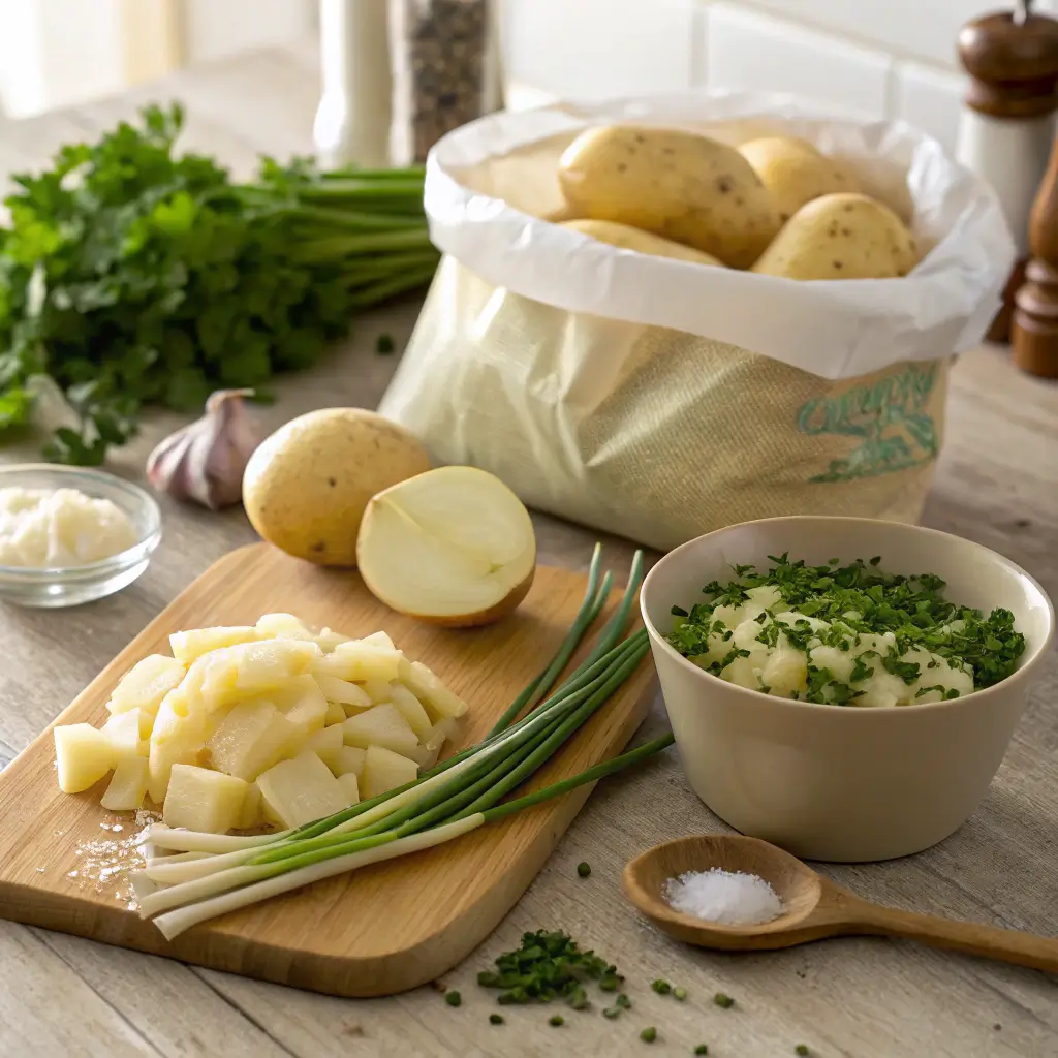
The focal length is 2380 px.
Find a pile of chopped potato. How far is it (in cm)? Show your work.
Location: (260, 728)
Edge pixels: (57, 753), (464, 703)
Size in the image = √((464 - 57)² + (753 - 703)²) = 410 px
Real size ≈ 15.6 cm
Depth = focal length × real size / size in the image = 2380 × 15.6 / 410 = 90.6 cm
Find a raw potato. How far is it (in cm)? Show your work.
Location: (671, 188)
Edge pixels: (563, 155), (777, 224)
Size in the image = √((777 - 563)² + (224 - 155)²) = 225 px
Real size ≈ 10.3 cm
Depth = focal length × real size / size in the image = 2380 × 10.3 / 225 = 109.0 cm
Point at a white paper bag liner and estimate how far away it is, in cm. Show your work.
Location: (735, 296)
Edge pixels: (426, 198), (1005, 278)
Size in the image = √((1005 - 426)² + (278 - 198)²) = 585 px
Real size ≈ 26.0 cm
Depth = focal length × real size / size in the image = 2380 × 26.0 / 585 = 105.8 cm
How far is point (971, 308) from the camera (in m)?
1.052
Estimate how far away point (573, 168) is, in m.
1.099
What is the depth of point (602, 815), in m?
0.930
